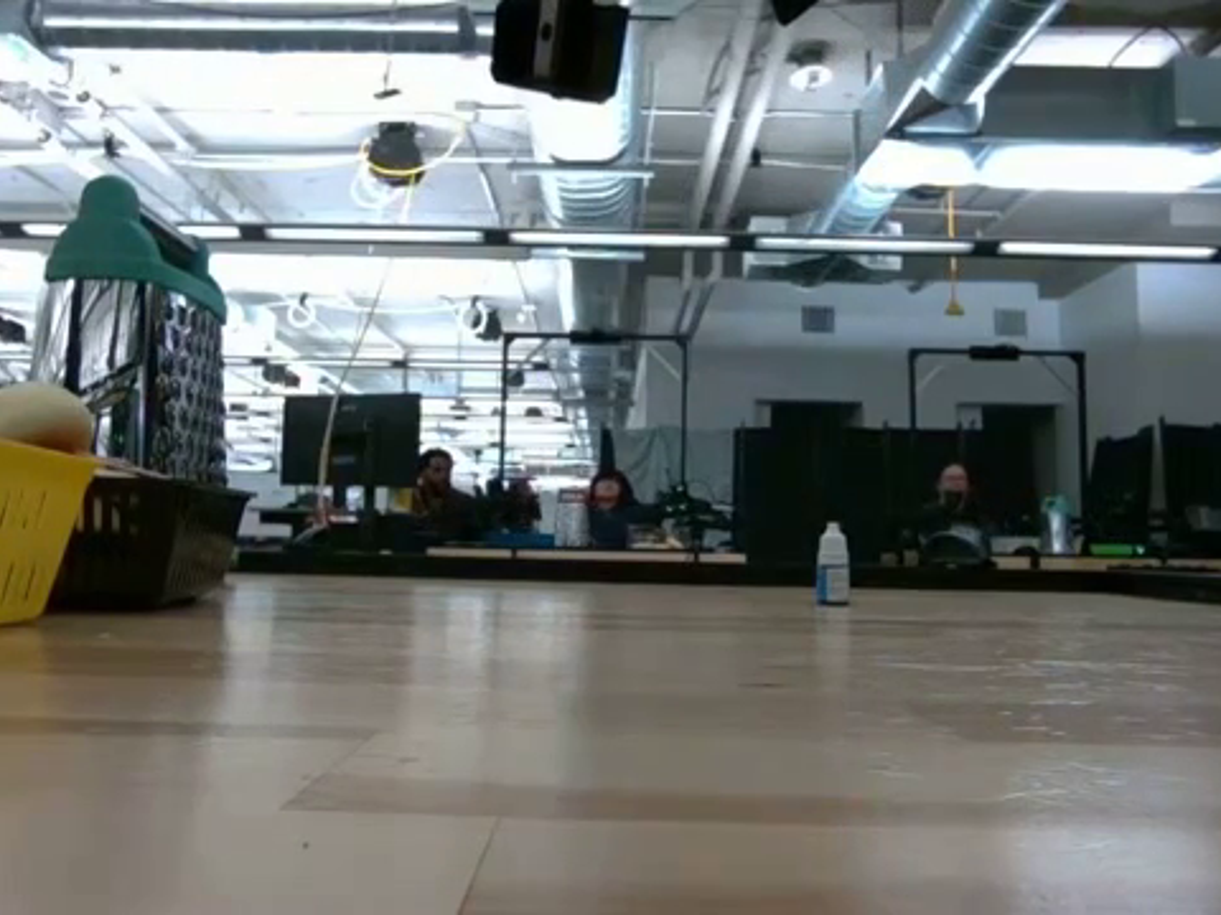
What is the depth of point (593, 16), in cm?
27.8
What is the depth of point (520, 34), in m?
0.324
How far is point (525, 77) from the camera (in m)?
0.305
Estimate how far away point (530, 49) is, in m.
0.323
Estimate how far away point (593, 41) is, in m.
0.282
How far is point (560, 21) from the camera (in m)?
0.301
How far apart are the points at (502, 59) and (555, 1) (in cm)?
3.6
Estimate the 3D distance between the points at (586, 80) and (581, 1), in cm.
4.0
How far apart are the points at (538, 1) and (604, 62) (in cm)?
5.3
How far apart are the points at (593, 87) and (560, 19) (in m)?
0.034
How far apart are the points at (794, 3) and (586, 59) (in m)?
0.135
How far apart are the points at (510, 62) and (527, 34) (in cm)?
1.2
